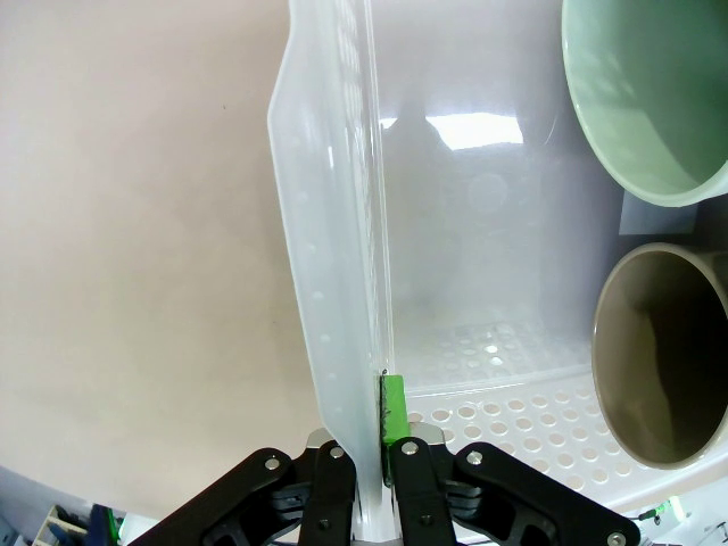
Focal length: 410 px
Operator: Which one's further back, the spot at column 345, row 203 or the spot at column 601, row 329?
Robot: The spot at column 601, row 329
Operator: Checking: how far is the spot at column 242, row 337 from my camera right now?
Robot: 0.191 meters
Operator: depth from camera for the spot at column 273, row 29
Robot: 0.129 meters
